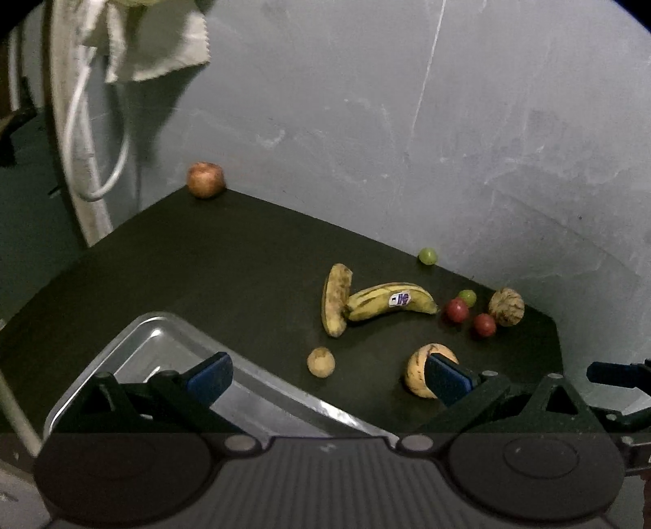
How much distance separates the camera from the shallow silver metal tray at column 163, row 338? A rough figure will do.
Its depth is about 28 centimeters.
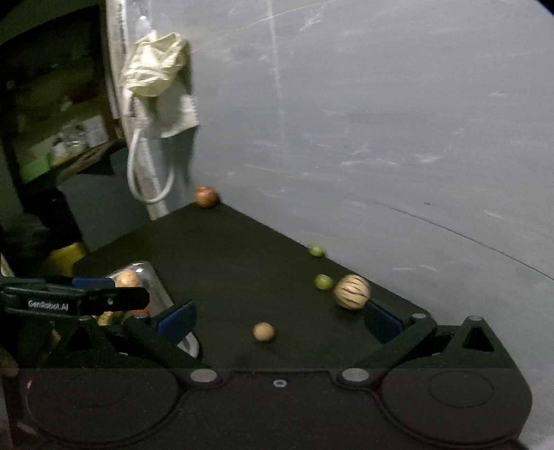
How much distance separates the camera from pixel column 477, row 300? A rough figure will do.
Its depth is about 29 centimeters.
